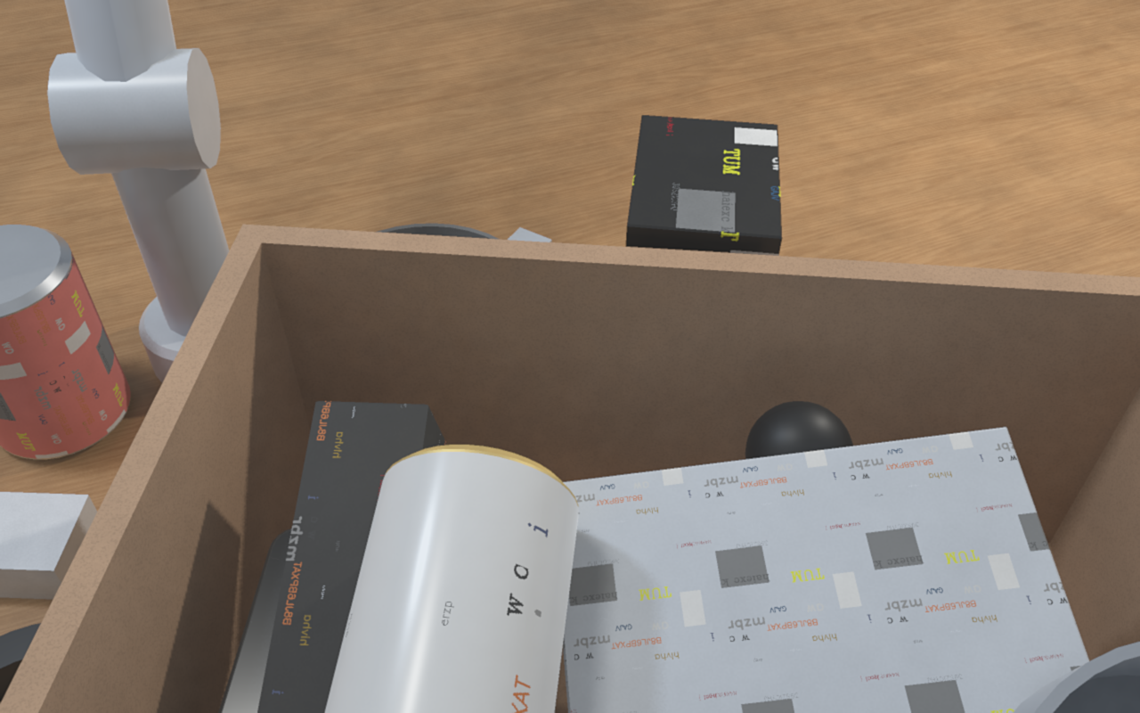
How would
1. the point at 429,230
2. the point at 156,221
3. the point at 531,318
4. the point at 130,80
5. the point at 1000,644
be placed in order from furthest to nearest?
the point at 429,230, the point at 156,221, the point at 130,80, the point at 531,318, the point at 1000,644

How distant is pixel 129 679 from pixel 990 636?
10.92 inches

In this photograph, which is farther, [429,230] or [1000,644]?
[429,230]

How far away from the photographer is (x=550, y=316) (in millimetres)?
445

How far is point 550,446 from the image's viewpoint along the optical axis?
1.661ft

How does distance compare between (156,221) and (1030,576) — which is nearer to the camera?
(1030,576)

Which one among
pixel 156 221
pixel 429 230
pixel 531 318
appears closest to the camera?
pixel 531 318

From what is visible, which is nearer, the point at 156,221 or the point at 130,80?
the point at 130,80

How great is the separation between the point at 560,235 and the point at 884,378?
1.004ft

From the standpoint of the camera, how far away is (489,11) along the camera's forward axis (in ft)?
3.081

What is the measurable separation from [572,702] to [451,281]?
0.186 meters

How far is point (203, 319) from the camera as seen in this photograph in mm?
396

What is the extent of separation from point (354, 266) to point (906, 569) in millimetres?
248

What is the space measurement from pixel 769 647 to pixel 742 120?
1.842 feet

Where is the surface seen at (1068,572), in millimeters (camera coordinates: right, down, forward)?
(244, 106, 503)

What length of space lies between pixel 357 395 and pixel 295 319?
0.171ft

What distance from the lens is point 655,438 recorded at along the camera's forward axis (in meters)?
0.495

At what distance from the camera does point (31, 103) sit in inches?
32.37

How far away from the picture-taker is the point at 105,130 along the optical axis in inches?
18.92

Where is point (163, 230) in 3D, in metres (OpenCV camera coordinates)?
(-0.209, -0.065, 0.529)

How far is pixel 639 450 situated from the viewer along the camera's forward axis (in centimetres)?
50.3

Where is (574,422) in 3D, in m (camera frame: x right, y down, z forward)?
(0.002, 0.031, 0.492)

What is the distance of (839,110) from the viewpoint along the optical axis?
2.703 ft
